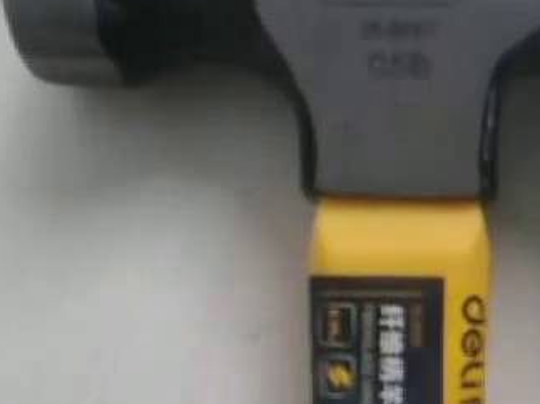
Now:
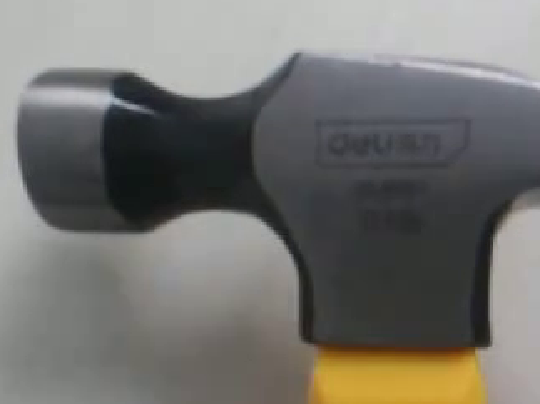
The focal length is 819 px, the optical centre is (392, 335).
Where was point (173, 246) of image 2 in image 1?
hidden
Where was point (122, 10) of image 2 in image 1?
out of view
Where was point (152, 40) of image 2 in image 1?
out of view
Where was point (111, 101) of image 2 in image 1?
out of view
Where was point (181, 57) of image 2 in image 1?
out of view
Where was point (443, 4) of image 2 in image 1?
out of view
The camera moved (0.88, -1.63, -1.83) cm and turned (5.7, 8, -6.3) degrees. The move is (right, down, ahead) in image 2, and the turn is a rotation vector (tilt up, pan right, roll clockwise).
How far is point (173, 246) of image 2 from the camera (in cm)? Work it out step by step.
In image 1: hidden, so can't triangulate
Depth ~ 14.5 cm
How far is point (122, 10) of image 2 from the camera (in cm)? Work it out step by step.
In image 1: out of view, so can't triangulate
Depth ~ 14.6 cm
